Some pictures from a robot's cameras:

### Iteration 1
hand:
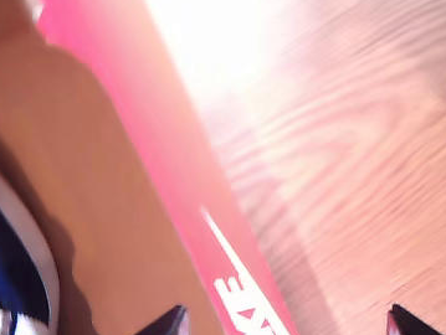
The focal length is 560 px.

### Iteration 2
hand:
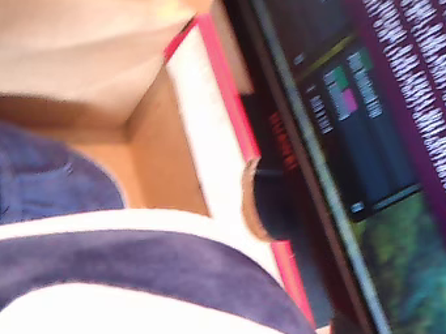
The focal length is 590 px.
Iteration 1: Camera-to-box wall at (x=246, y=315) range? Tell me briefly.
23.5 centimeters from the camera.
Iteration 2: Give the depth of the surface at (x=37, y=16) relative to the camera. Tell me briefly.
The surface at (x=37, y=16) sits about 26.8 centimeters away.
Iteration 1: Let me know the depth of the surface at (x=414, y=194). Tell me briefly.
Looks like 27.1 centimeters.
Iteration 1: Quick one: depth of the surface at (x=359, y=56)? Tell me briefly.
The surface at (x=359, y=56) sits about 27.0 centimeters away.
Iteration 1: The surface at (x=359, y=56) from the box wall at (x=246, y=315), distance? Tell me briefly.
Around 13.3 centimeters, point to point.
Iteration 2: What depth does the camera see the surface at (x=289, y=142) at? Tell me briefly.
The depth is 28.9 centimeters.
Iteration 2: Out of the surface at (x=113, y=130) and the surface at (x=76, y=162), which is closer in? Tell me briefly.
The surface at (x=76, y=162) is in front.
